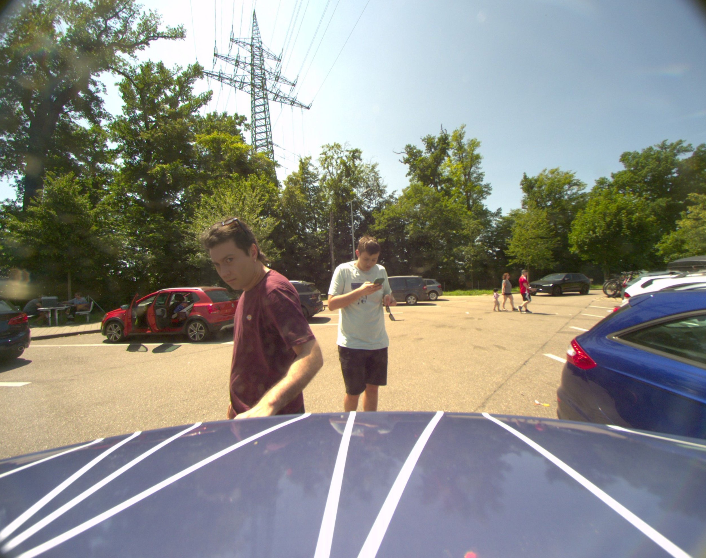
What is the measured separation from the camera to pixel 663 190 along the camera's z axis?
4487 cm

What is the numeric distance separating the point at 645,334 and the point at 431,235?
27243 millimetres

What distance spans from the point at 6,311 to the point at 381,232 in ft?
79.7

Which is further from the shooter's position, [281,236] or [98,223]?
[281,236]

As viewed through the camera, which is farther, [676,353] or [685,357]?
[676,353]

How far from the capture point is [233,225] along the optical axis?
16.9 m

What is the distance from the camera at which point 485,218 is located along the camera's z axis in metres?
34.4

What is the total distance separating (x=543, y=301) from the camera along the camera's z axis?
51.9ft

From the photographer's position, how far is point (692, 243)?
47.2 feet

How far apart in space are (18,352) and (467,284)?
38.4 metres

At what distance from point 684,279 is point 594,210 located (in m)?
23.8

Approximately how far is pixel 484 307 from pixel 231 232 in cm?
1467

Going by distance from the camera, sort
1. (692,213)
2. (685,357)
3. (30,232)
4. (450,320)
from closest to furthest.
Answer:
(685,357) → (450,320) → (30,232) → (692,213)

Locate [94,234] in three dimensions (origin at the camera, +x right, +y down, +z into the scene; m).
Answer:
(-12.40, -2.11, 12.40)

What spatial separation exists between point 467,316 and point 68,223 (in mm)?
18716

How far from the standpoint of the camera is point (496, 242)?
34.0 m

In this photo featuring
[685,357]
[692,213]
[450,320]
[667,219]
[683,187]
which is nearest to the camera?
[685,357]

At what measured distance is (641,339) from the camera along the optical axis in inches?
59.9

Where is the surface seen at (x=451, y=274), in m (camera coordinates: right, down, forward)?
(12.09, -0.58, 31.61)

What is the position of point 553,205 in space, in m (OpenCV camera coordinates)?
(29.01, -10.59, 37.54)

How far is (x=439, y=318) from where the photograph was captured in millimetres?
10481

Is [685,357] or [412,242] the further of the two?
[412,242]

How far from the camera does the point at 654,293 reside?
364cm
